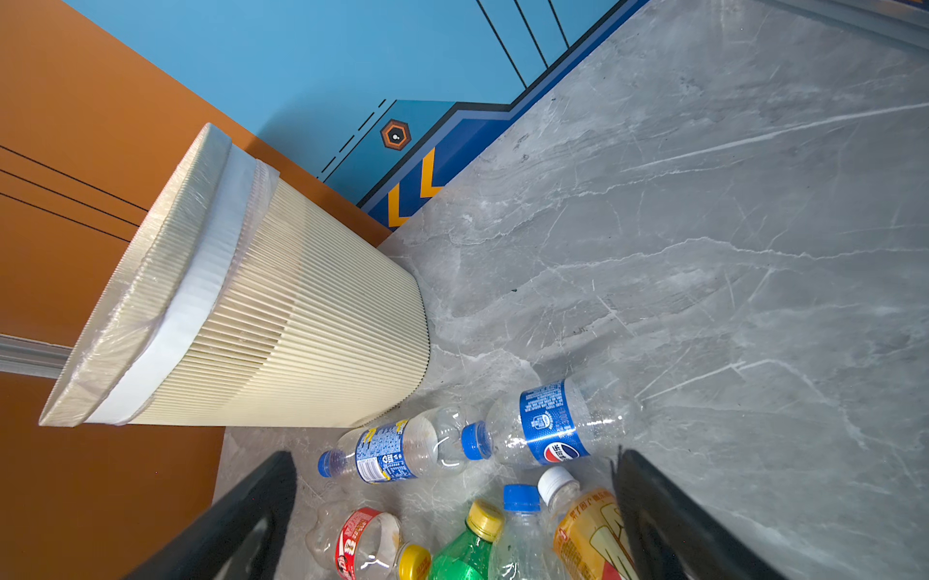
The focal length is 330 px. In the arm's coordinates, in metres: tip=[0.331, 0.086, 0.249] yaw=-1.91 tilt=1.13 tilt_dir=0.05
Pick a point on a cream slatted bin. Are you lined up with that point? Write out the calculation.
Cream slatted bin: pixel (256, 321)
Spot straight below the gripper: (638, 473)
Error right in the picture: about -0.212 m
Error up in the picture: about 0.106 m
Picture right, in the arm's axes = (cos(yaw), sin(yaw)) = (cos(-1.91), sin(-1.91)) = (-0.333, -0.943)
Picture up, in the arm's axes = (-sin(yaw), cos(yaw)) = (0.943, -0.333)
Move = error right * picture right + error up * picture up = -0.212 * (-0.333, -0.943) + 0.106 * (0.943, -0.333) = (0.171, 0.165) m
Target = tip + move = (0.331, 0.086) + (0.171, 0.165) = (0.502, 0.251) m
Distance to move = sqrt(0.171^2 + 0.165^2) = 0.238 m
Lined up (within 0.02 m)? 0.238 >= 0.02, so no
